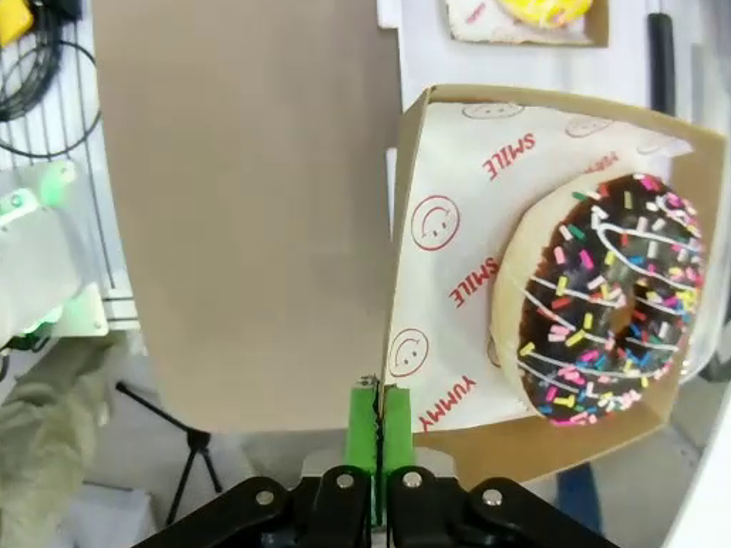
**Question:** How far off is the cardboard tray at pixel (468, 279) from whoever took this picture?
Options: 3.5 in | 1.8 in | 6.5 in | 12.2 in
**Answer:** 6.5 in

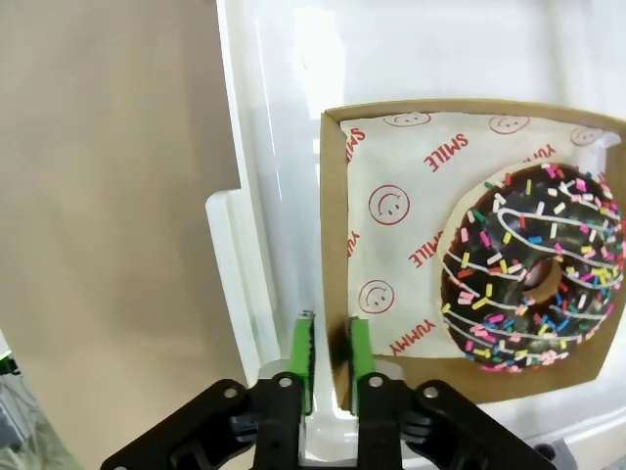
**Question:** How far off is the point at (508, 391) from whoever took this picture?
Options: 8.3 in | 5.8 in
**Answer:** 5.8 in

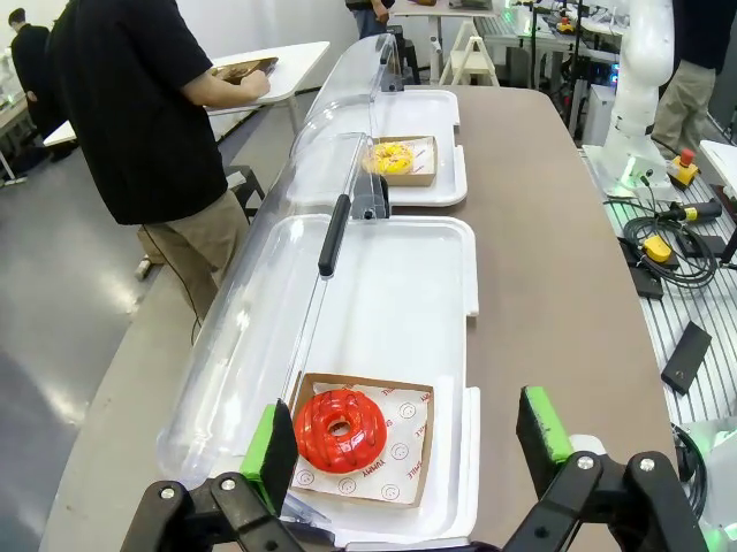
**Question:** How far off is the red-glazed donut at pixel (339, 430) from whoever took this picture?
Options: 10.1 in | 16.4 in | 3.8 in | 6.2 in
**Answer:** 16.4 in

